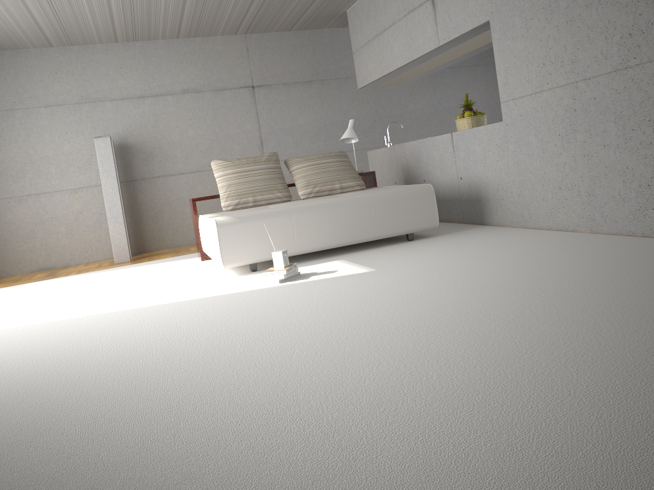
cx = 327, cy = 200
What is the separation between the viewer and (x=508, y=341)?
2247mm

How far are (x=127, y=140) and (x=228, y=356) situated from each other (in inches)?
256

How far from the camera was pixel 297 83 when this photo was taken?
918 centimetres

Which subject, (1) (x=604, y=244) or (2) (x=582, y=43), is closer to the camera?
(1) (x=604, y=244)

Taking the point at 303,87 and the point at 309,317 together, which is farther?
the point at 303,87

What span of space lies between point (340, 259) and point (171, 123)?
4.67 meters

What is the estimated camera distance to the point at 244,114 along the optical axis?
29.3ft

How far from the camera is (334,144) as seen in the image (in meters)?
9.38

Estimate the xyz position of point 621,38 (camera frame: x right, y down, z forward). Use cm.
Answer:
(204, -112, 391)

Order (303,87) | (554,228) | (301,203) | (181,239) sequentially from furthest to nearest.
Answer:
(303,87) → (181,239) → (301,203) → (554,228)

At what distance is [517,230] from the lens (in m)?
5.18

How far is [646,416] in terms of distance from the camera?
1.50m

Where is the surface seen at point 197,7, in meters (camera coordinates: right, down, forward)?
(-1.69, -2.49, 7.32)

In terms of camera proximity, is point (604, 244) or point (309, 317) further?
point (604, 244)

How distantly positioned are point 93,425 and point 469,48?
573 cm

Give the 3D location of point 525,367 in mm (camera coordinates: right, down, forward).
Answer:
(689, 582, 1956)

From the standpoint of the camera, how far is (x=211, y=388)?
222 cm

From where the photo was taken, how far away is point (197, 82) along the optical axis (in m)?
8.70

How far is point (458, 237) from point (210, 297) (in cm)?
242

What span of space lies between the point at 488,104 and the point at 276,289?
743 centimetres

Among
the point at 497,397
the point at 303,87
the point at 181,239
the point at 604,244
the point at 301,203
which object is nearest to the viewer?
the point at 497,397

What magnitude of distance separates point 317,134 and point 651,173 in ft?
19.7

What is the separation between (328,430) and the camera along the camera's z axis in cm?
170
